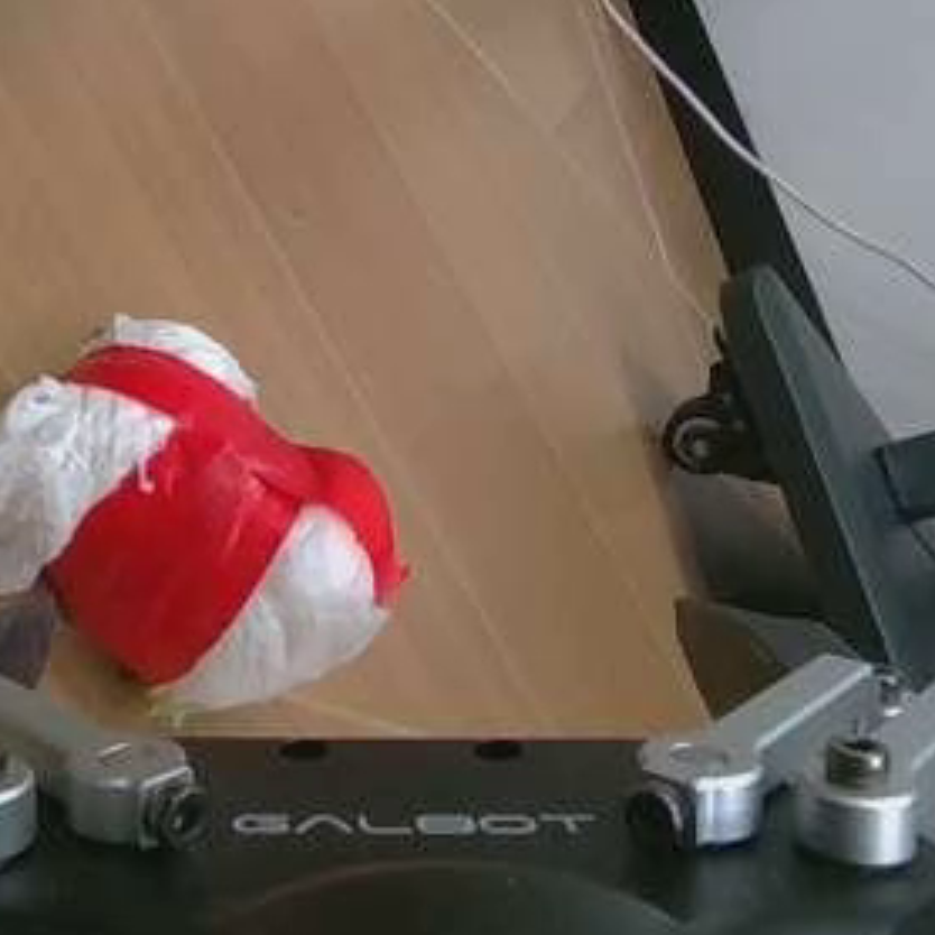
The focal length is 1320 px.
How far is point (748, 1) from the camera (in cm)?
125.7
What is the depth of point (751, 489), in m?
0.859
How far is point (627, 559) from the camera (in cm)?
57.1
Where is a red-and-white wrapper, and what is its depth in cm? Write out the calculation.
Pixel: (169, 516)
Edges: (17, 394), (343, 665)
Size in pixels = √((343 - 17)² + (665 - 394)²) = 424 px
True size ≈ 7.7 cm
Depth = focal length · true size / size in pixels = 1320 · 7.7 / 424 = 24.0 cm
